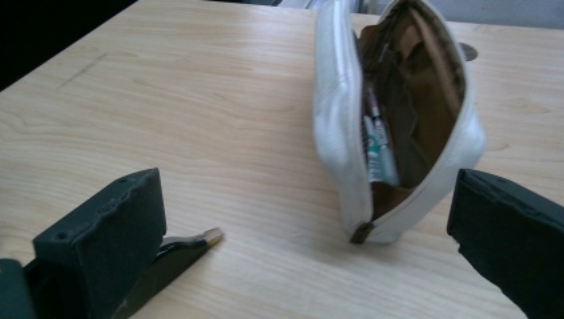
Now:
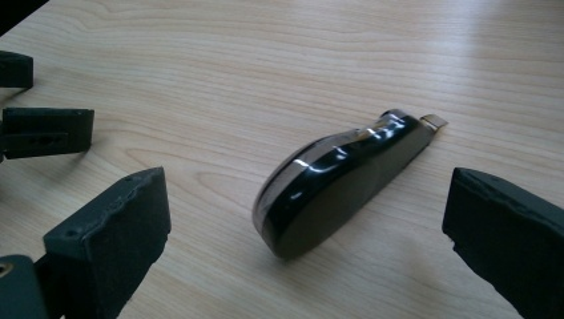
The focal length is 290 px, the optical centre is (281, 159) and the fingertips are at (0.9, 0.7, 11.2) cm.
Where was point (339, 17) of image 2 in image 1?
[189, 145]
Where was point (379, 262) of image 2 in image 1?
out of view
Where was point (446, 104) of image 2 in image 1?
[231, 218]
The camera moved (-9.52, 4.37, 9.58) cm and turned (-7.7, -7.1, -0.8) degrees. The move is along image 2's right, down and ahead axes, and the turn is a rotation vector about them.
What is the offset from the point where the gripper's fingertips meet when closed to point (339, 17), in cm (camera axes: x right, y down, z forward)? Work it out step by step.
Same point in image 1: (189, 145)
Lens distortion: small
With the camera's turn undone = (189, 145) rotated by (7.7, 7.1, 0.8) degrees = (227, 105)
Parallax in x = 227 − 339 = -112 px
Pixels from centre = 227 − 281 = -54 px
Depth = (focal length × move right − pixels from centre × move ahead) / parallax = (290 × (-9.52) − (-54) × 9.58) / (-112) = (-2760.8 − (-517.32)) / (-112) = -2243.48 / (-112) = 20.0 cm
Right of the camera = (x − centre x) × depth / focal length = (339 − 281) × 20.0 / 290 = 4.0 cm
Down from the camera = (y − centre y) × depth / focal length = (17 − 159) × 20.0 / 290 = -9.8 cm
Offset = (right, down, depth) − fingertips = (4.0, -9.8, 20.0) − (0.9, 0.7, 11.2) = (3.1, -10.5, 8.8) cm
Between the fingers? no
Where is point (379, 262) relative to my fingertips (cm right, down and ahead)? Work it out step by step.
Same point in image 1: out of view, so can't triangulate
Estimated depth ≈ 11.2 cm
Right of the camera = (x − centre x) × depth / focal length = (379 − 281) × 11.2 / 290 = 3.8 cm
Down from the camera = (y − centre y) × depth / focal length = (262 − 159) × 11.2 / 290 = 4.0 cm
Offset = (right, down, depth) − fingertips = (3.8, 4.0, 11.2) − (0.9, 0.7, 11.2) = (2.9, 3.3, 0.0) cm
Between the fingers? no
